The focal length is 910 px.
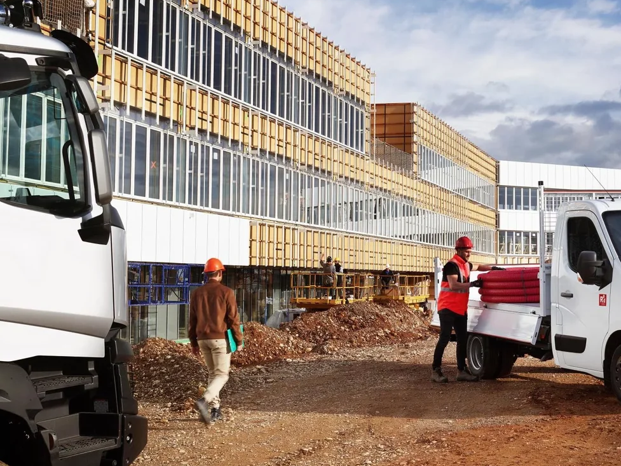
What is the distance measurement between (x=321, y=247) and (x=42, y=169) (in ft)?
99.5

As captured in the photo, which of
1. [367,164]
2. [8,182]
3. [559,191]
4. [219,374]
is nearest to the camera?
[8,182]

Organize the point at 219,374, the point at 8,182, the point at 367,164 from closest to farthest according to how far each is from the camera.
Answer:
1. the point at 8,182
2. the point at 219,374
3. the point at 367,164

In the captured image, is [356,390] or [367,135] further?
[367,135]

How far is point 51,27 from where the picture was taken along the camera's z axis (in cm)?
1979

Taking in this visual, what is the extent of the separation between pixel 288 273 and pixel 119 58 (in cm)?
1300

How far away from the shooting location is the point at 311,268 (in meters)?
34.7

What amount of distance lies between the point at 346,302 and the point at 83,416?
30332mm

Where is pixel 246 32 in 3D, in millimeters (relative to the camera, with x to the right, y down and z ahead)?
(-2100, -6594, 30259)

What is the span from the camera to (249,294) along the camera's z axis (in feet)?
102

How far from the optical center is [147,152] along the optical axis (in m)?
23.8

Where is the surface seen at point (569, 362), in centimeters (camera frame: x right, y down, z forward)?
(321, 161, 1111)

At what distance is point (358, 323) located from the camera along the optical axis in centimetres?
2873

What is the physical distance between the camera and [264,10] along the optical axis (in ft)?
104

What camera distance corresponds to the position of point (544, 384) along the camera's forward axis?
12772mm

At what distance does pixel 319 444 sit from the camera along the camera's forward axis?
926 cm

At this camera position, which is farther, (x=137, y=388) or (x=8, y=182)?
(x=137, y=388)

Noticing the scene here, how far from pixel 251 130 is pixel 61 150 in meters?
25.1

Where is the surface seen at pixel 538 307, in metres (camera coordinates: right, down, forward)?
(2.99, 0.98, 11.82)

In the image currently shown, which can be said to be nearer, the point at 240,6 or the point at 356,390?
the point at 356,390

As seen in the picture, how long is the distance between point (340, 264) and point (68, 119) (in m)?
31.8

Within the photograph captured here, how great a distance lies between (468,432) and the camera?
945cm

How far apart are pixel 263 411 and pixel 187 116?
611 inches
